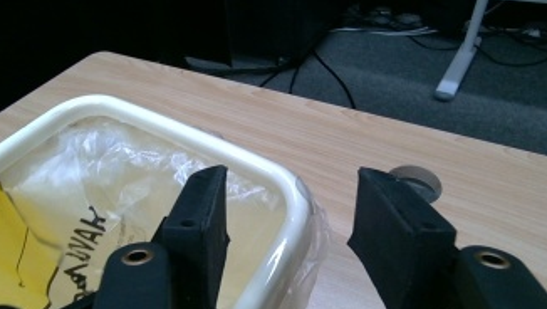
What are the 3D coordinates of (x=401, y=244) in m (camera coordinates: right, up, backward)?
(0.026, -0.018, -0.073)

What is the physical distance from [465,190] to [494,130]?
3.732 ft

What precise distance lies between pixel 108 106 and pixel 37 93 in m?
0.44

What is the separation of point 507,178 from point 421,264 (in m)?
0.32

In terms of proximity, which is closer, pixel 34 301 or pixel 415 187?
pixel 34 301

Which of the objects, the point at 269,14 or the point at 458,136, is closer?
the point at 458,136

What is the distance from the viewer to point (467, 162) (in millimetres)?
354

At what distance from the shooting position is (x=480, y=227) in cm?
30.1

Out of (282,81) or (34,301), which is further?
(282,81)

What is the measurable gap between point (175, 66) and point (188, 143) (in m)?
1.52

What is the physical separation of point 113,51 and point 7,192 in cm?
130.5

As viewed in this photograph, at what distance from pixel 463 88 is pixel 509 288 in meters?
1.62

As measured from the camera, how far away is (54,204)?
0.18m

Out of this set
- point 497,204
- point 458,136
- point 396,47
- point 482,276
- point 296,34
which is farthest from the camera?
point 396,47

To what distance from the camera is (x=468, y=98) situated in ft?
4.70

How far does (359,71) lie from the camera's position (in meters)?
1.64

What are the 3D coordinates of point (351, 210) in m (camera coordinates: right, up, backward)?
(0.069, -0.050, -0.326)

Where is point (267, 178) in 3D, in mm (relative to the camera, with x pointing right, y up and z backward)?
(-3, -11, -158)

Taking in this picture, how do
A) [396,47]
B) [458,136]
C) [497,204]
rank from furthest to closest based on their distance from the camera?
[396,47] → [458,136] → [497,204]

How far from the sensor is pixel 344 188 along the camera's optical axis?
0.34 m

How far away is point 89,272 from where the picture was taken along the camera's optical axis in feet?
0.66

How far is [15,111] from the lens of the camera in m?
0.50

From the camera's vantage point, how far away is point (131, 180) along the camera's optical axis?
183mm
